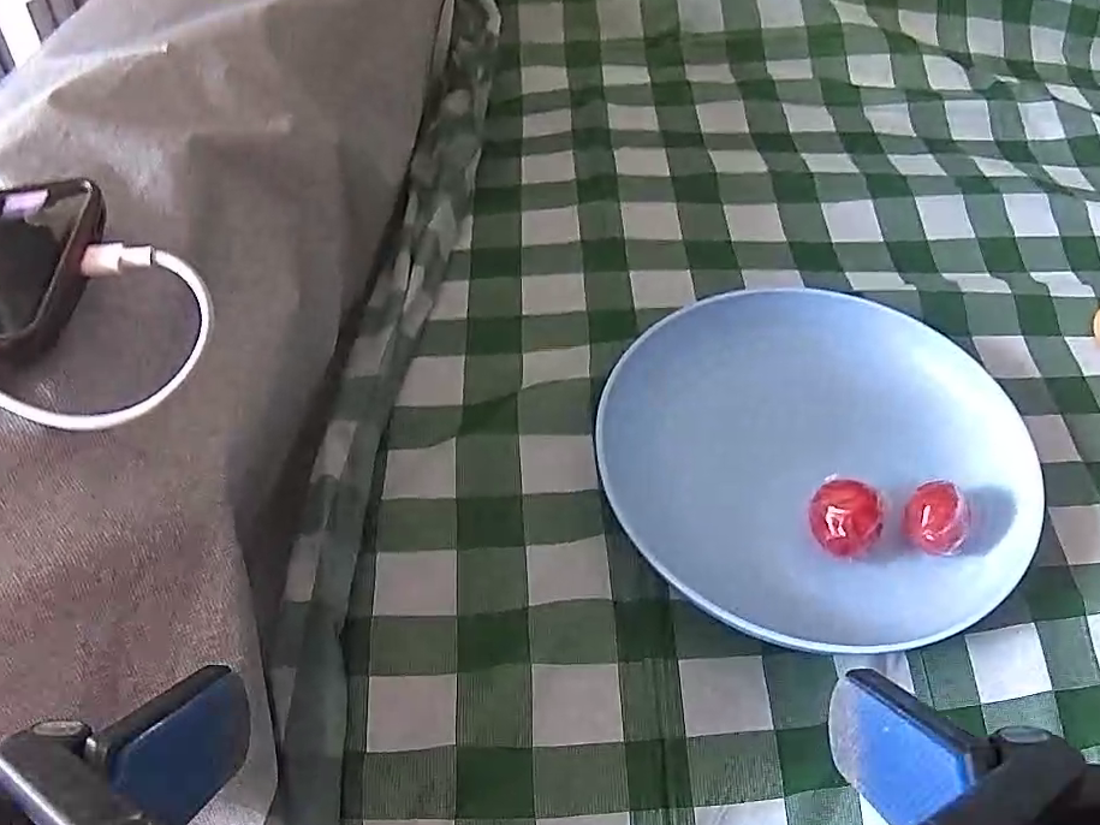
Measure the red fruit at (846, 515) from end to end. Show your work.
Physical size ≈ 3.1 cm
Edges: (846, 479), (846, 557)
Size in the image = 557 - 479 = 78 px
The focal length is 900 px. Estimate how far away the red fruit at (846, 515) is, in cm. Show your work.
Distance from the camera = focal length * physical size / size in the image = 900 * 3.1 / 78 = 35.8 cm
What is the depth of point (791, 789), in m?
0.297
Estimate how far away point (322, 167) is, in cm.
37.3
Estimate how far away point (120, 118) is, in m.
0.309
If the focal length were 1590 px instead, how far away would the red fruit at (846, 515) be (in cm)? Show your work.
Distance from the camera = focal length * physical size / size in the image = 1590 * 3.1 / 78 = 63.2 cm
